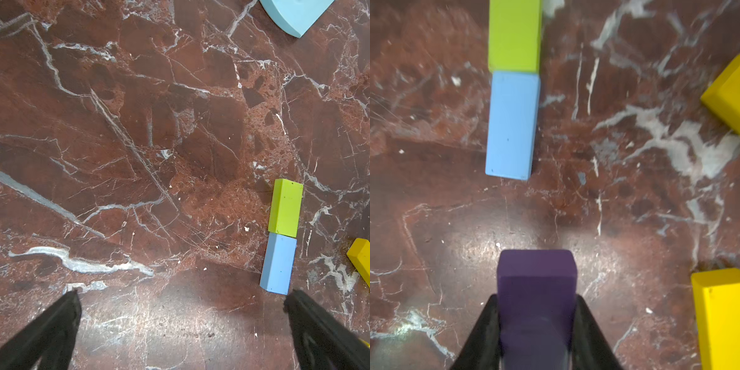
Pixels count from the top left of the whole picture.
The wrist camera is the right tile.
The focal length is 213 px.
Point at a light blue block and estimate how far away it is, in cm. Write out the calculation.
Location: (512, 127)
Opposite edges: (489, 123), (536, 127)
Apparent span = sqrt((536 - 489)^2 + (127 - 123)^2) = 47 px
Real span: about 3.0 cm
Distance from the camera = focal length * real span / apparent span = 213 * 3.0 / 47 = 13.6 cm
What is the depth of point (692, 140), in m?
0.135
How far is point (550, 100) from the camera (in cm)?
14.2
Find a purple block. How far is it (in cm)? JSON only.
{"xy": [537, 273], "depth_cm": 7.7}
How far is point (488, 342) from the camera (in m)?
0.069
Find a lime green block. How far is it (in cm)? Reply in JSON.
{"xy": [515, 33], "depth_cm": 12.4}
